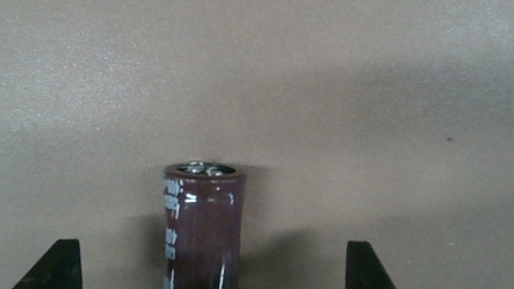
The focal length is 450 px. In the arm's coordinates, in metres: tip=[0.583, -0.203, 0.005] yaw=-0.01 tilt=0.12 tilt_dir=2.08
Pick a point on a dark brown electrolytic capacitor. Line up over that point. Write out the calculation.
Dark brown electrolytic capacitor: at (201, 259)
Where the gripper would land: (213, 265)
Gap right in the picture ≈ -0.002 m
Gap up in the picture ≈ 0.009 m
Picture right, in the arm's axes = (cos(yaw), sin(yaw)) = (cos(-0.01), sin(-0.01)) = (1.000, -0.010)
Picture up, in the arm's axes = (-sin(yaw), cos(yaw)) = (0.010, 1.000)
Move = gap right * picture right + gap up * picture up = -0.002 * (1.000, -0.010) + 0.009 * (0.010, 1.000) = (-0.002, 0.009) m
Target = tip + move = (0.583, -0.203) + (-0.002, 0.009) = (0.581, -0.194) m
Distance to move = sqrt((-0.002)^2 + 0.009^2) = 0.009 m
Lined up before moving (within 0.02 m)? 0.009 < 0.02, so yes
